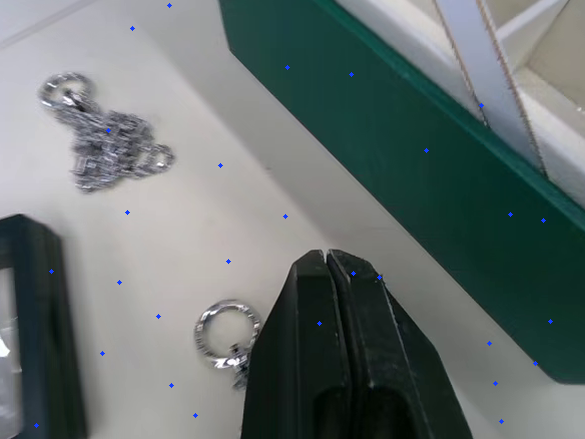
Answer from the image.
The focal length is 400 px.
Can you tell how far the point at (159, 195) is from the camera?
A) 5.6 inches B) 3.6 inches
A
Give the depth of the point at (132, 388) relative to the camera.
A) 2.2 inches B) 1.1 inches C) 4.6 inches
C
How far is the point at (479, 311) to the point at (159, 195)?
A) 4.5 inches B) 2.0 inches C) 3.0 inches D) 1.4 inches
A
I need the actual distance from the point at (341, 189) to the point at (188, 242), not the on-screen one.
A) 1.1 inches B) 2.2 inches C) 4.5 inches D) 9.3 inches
B
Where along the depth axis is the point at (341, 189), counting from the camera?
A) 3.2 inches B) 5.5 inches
B
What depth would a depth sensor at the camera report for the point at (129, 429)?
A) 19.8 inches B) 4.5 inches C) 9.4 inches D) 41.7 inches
B
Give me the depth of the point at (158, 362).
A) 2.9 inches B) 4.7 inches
B
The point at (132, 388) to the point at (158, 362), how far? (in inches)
0.4 inches
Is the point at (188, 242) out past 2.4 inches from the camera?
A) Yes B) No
A
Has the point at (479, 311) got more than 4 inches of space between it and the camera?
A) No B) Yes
B
